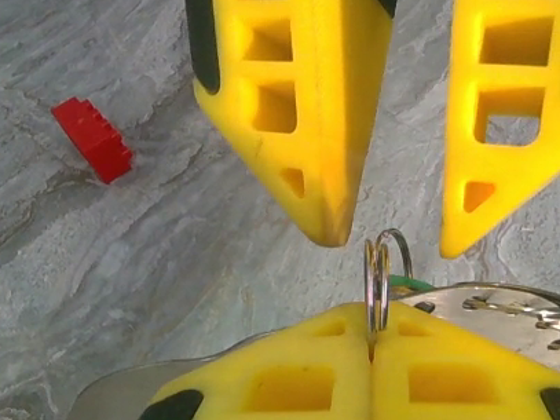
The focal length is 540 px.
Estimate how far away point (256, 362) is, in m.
0.07
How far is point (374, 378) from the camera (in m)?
0.07
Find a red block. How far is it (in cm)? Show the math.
Location: (92, 137)
Endpoints: (77, 150), (111, 123)
Apparent size = √((111 − 77)² + (150 − 123)²) = 43 px
True size ≈ 2.6 cm
Distance = focal length × true size ÷ apparent size = 540 × 2.6 ÷ 43 = 32.7 cm
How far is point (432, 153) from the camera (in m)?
0.33
